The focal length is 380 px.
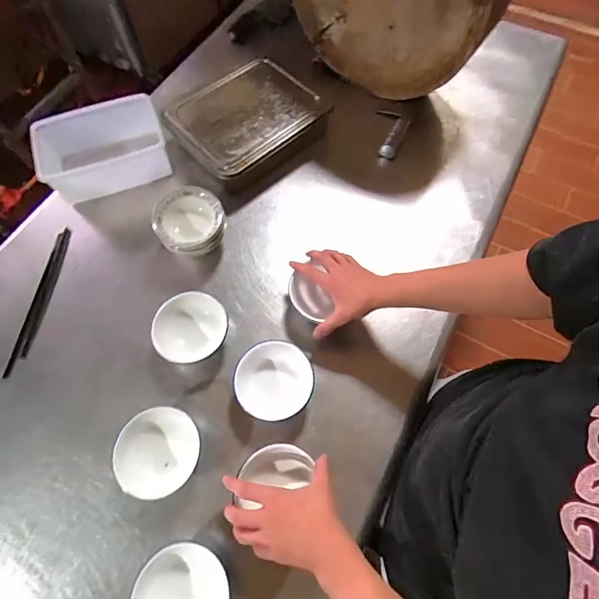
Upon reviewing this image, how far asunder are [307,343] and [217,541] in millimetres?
313

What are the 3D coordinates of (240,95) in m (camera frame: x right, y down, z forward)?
(-0.115, -0.396, 0.740)

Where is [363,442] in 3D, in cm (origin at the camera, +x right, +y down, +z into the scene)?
(9.1, 20.3, 54.4)

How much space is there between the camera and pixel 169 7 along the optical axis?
4.396ft

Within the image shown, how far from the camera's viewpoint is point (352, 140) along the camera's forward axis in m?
0.83

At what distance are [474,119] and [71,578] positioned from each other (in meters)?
1.05

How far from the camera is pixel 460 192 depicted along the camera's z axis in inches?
28.70

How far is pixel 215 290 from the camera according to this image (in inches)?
25.82

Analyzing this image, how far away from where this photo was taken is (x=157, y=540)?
1.647 ft

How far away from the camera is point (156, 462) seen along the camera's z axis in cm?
53.1

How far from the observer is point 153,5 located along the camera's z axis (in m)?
1.38

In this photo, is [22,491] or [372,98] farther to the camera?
[372,98]

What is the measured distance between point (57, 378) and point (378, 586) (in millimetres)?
515

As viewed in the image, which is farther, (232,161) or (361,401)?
(232,161)

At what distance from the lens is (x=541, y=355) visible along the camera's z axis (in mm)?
477

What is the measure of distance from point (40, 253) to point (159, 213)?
240mm

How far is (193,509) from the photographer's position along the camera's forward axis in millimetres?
527

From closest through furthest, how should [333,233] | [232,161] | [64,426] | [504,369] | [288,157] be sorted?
1. [504,369]
2. [64,426]
3. [232,161]
4. [333,233]
5. [288,157]

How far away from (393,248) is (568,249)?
43.4cm

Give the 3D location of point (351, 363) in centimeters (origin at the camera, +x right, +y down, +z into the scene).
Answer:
(8.9, 11.0, 66.2)

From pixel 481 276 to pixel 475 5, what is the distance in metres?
0.49

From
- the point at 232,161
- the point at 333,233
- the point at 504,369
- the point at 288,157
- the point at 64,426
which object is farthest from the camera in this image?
the point at 288,157

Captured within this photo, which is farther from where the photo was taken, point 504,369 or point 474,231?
point 474,231
